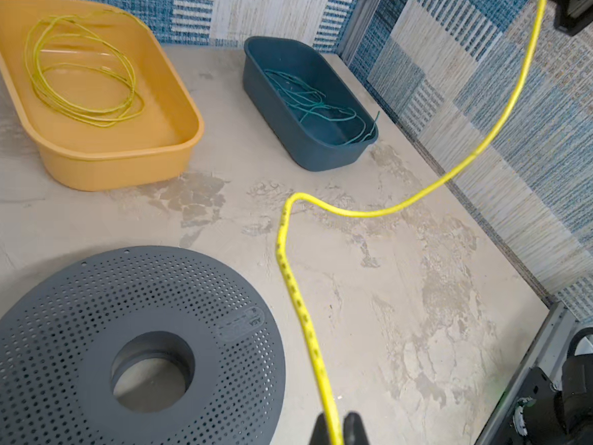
1. Work out how far the point at (442, 141) is from the camera's viewpoint.
74.0 cm.
2. Report the point-to-point distance between the point at (284, 115) and the point at (386, 326).
32.2 cm.
3. Along the viewing direction, how far away is the point at (75, 206)?
39.1 cm.
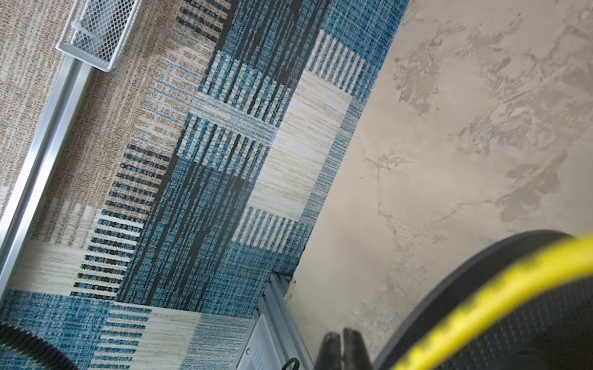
4. Work out how far the point at (260, 159) is from the camera's viewpoint.
60.6 cm.
5. Report the point-to-point distance between the point at (477, 41) and the point at (279, 24).
31.5 cm.
6. Along the viewing direction, how far away is the point at (477, 41)?
36.4 cm.
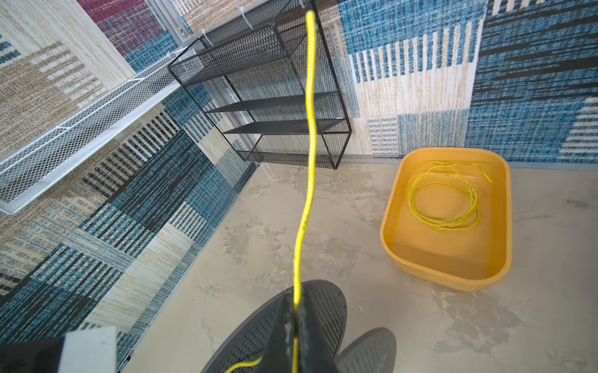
7. Work out how far the point at (475, 103) is from the camera's viewpoint.
40.0 cm.
8. Report the point-to-point distance between the point at (78, 120) and the point at (475, 103).
77.3 cm.
9. Along the viewing direction, how far away is the point at (78, 120)?
41.6 cm.
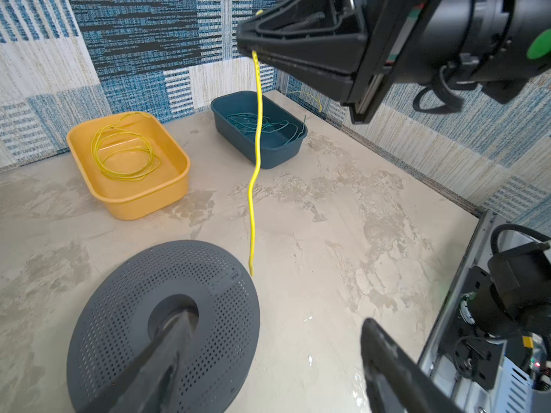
10. Work out how far the point at (541, 385) is from the camera's viewpoint.
35.1 cm.
11. Report the point-to-point distance between the point at (188, 284) and the point at (261, 221).
19.1 cm.
12. Along the viewing direction, how far away is the point at (261, 221)?
45.7 cm.
